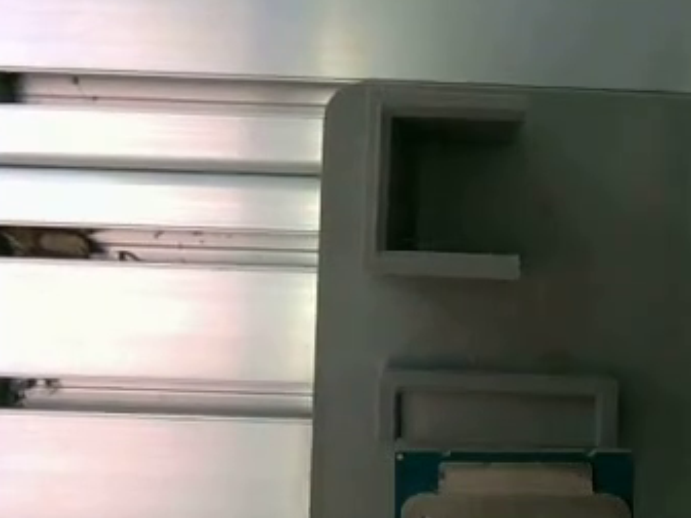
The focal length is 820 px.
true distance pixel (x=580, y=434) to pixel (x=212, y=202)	11 centimeters
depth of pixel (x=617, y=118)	20 centimeters
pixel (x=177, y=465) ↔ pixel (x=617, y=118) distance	15 centimeters
